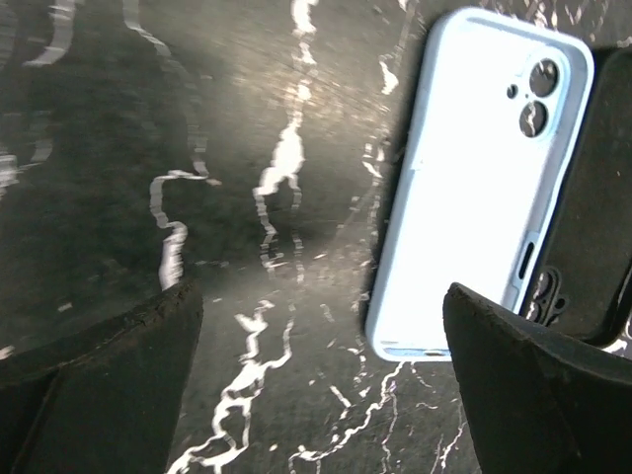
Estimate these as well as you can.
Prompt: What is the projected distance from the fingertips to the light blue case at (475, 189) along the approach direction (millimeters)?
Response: In the gripper's forward direction, the gap from the tips to the light blue case at (475, 189) measures 59 mm.

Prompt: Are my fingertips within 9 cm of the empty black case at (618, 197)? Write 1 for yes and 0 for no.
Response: 0

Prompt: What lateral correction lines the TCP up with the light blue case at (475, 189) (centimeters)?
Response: Seen from the wrist camera, the light blue case at (475, 189) is offset from the fingertips by 6.9 cm right.

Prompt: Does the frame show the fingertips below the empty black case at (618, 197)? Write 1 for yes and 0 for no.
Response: 1.

